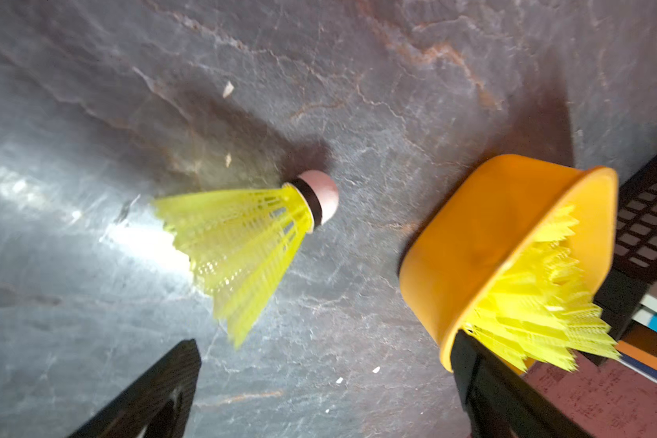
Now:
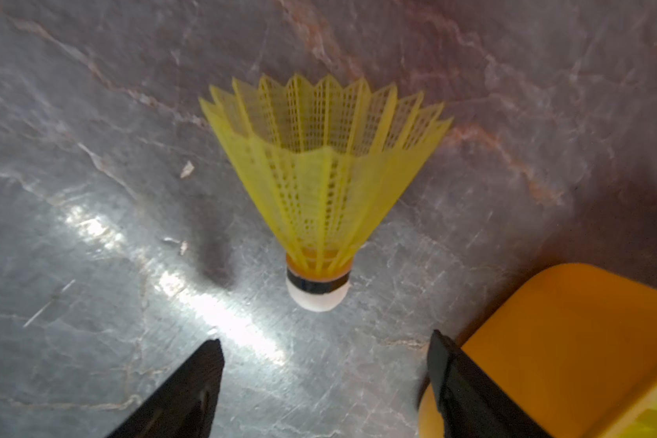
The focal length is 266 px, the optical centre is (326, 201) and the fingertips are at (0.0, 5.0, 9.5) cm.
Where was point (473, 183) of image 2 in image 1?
[443, 94]
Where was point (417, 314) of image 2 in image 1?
[399, 203]
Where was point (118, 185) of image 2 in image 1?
[171, 106]
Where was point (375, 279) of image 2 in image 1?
[371, 178]
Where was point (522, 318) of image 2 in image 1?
[470, 196]
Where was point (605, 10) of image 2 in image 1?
out of view
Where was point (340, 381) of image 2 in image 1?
[346, 259]
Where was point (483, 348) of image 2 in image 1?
[444, 221]
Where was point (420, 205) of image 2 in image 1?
[405, 114]
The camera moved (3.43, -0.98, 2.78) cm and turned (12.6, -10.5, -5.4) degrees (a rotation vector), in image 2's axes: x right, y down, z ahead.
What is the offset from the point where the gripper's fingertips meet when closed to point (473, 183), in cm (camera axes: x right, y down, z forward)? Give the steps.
Match in image 1: (443, 94)
Lens distortion: small
Corrected for the turn = (443, 94) rotated by (-12.6, 10.5, 5.4) degrees = (505, 164)
Disparity in x = 505 − 473 = 32 px
Pixels from centre = 505 − 326 = 179 px
Depth = (focal length × move right − pixels from centre × move ahead) ÷ disparity = (266 × 3.43 − 179 × 2.78) ÷ 32 = (912.38 − 497.62) ÷ 32 = 414.76 ÷ 32 = 13.0 cm
Right of the camera = (x − centre x) × depth ÷ focal length = (473 − 326) × 13.0 ÷ 266 = 7.2 cm
Down from the camera = (y − centre y) × depth ÷ focal length = (183 − 201) × 13.0 ÷ 266 = -0.9 cm
Offset = (right, down, depth) − fingertips = (7.2, -0.9, 13.0) − (0.0, 5.0, 9.5) = (7.2, -5.9, 3.5) cm
Between the fingers? no
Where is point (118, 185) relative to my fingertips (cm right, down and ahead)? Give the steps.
Match in image 1: (171, 106)
Lens distortion: small
Corrected for the turn = (171, 106) rotated by (-12.6, 10.5, 5.4) degrees = (242, 163)
Disparity in x = 242 − 118 = 124 px
Pixels from centre = 242 − 326 = -84 px
Depth = (focal length × move right − pixels from centre × move ahead) ÷ disparity = (266 × 3.43 − (-84) × 2.78) ÷ 124 = (912.38 − (-233.52)) ÷ 124 = 1145.9 ÷ 124 = 9.2 cm
Right of the camera = (x − centre x) × depth ÷ focal length = (118 − 326) × 9.2 ÷ 266 = -7.2 cm
Down from the camera = (y − centre y) × depth ÷ focal length = (185 − 201) × 9.2 ÷ 266 = -0.6 cm
Offset = (right, down, depth) − fingertips = (-7.2, -0.6, 9.2) − (0.0, 5.0, 9.5) = (-7.2, -5.6, -0.3) cm
Between the fingers? no
